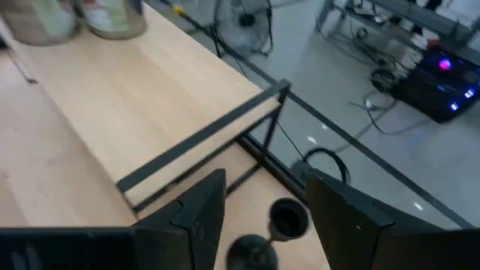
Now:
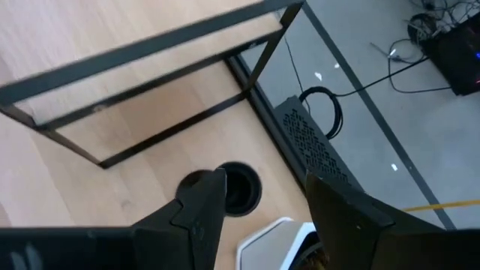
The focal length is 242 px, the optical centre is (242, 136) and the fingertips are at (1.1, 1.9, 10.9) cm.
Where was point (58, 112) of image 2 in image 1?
[145, 196]
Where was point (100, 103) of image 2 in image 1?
[171, 183]
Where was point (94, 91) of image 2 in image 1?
[166, 175]
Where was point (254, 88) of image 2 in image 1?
[267, 156]
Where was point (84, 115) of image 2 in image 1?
[161, 194]
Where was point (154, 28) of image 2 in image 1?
[195, 125]
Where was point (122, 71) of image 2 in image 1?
[183, 158]
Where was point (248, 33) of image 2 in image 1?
[259, 113]
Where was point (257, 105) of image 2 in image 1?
[274, 169]
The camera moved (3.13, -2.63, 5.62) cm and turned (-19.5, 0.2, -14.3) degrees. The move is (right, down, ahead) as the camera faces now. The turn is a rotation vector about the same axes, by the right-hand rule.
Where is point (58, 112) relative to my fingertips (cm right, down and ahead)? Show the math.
Same point in image 1: (145, 196)
Lens distortion: small
Corrected for the turn = (145, 196) rotated by (19.5, -0.2, 14.3) degrees = (143, 88)
Parallax in x = 143 - 58 = 85 px
Pixels from centre = 143 - 242 = -99 px
Depth = (focal length * move right - pixels from centre * move ahead) / parallax = (242 * 3.13 - (-99) * 5.62) / 85 = (757.46 - (-556.38)) / 85 = 1313.84 / 85 = 15.5 cm
Right of the camera: about -12.0 cm
Down from the camera: about -1.5 cm
Offset = (right, down, depth) - fingertips = (-12.0, -1.5, 15.5) - (1.1, 1.9, 10.9) = (-13.1, -3.4, 4.6) cm
Between the fingers? no
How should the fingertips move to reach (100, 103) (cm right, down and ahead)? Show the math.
Same point in image 1: (171, 183)
Lens distortion: small
Corrected for the turn = (171, 183) rotated by (19.5, -0.2, 14.3) degrees = (171, 81)
Parallax in x = 171 - 100 = 71 px
Pixels from centre = 171 - 242 = -71 px
Depth = (focal length * move right - pixels from centre * move ahead) / parallax = (242 * 3.13 - (-71) * 5.62) / 71 = (757.46 - (-399.02)) / 71 = 1156.48 / 71 = 16.3 cm
Right of the camera = (x - centre x) * depth / focal length = (100 - 242) * 16.3 / 242 = -9.6 cm
Down from the camera = (y - centre y) * depth / focal length = (103 - 136) * 16.3 / 242 = -2.2 cm
Offset = (right, down, depth) - fingertips = (-9.6, -2.2, 16.3) - (1.1, 1.9, 10.9) = (-10.7, -4.1, 5.4) cm
Between the fingers? no
